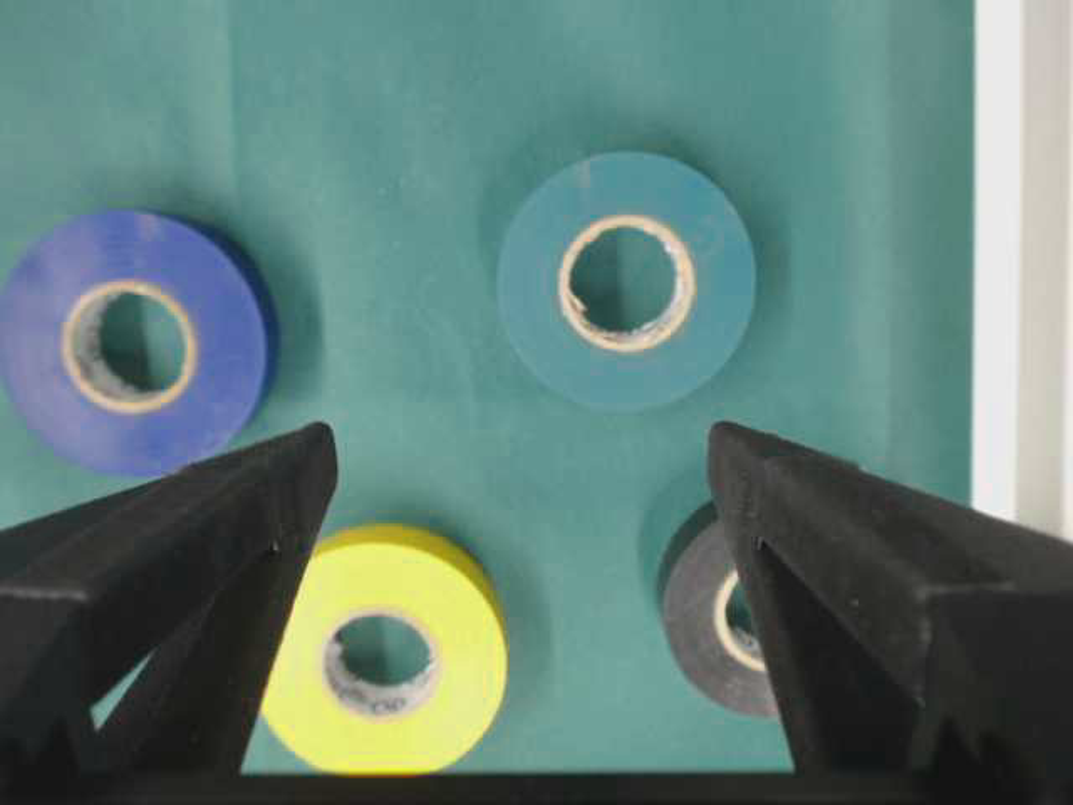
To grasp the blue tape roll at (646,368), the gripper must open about 2.7 in.
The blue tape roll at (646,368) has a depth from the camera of 12.1 in.
